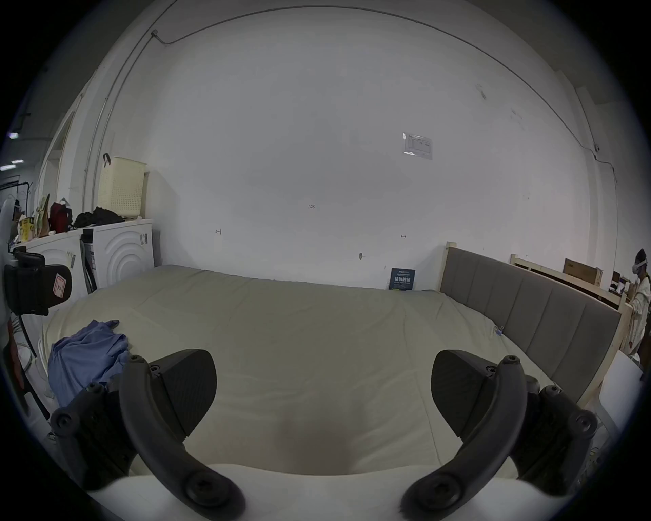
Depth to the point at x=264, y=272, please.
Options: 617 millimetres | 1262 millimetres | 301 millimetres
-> 1262 millimetres
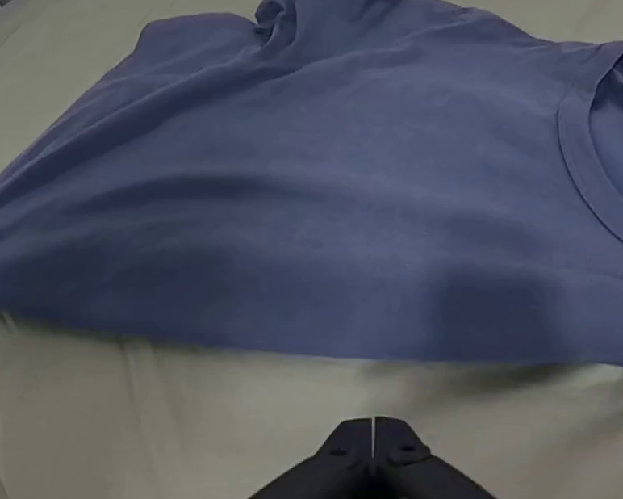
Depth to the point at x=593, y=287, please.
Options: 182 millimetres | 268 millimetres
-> 182 millimetres
